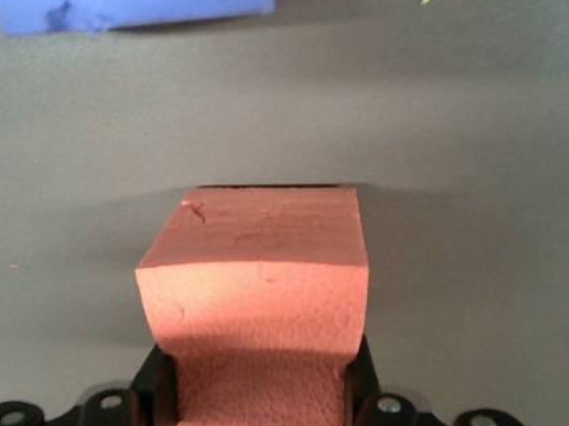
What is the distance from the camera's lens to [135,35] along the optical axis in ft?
0.576

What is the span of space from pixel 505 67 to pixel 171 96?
117 mm

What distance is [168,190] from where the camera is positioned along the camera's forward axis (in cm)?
19.6

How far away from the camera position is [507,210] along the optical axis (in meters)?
0.195

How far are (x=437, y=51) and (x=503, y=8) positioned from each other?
0.025m

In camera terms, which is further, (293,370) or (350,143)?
(350,143)

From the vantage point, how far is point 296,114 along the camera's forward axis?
0.604 feet

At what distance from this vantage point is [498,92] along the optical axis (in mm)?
179

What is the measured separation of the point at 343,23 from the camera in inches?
6.78

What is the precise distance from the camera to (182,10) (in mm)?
118

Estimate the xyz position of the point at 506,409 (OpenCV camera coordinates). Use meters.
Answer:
(0.097, 0.085, 0.229)

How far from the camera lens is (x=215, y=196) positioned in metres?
0.181

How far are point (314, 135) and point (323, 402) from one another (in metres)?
0.090

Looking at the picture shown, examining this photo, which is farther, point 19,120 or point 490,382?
point 490,382

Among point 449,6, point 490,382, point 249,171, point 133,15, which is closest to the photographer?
point 133,15

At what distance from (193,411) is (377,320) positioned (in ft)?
0.305

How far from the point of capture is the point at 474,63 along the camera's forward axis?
0.176m

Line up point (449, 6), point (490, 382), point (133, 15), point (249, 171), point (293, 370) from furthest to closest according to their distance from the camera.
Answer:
point (490, 382), point (249, 171), point (449, 6), point (293, 370), point (133, 15)

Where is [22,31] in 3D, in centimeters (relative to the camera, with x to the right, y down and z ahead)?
(-6.1, -4.3, 12.0)

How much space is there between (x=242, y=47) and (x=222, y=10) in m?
0.059

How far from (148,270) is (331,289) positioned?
0.046 metres

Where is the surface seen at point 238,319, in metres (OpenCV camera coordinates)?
(-0.012, 0.027, 0.136)

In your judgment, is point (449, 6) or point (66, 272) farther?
point (66, 272)
